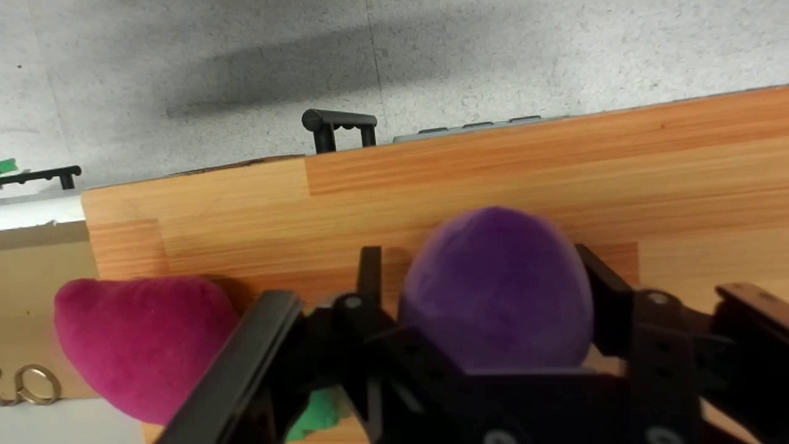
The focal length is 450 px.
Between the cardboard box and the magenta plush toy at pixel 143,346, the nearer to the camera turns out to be the magenta plush toy.
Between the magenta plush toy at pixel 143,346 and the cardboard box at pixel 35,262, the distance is 22.7cm.
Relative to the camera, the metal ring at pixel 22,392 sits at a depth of 35.5cm.
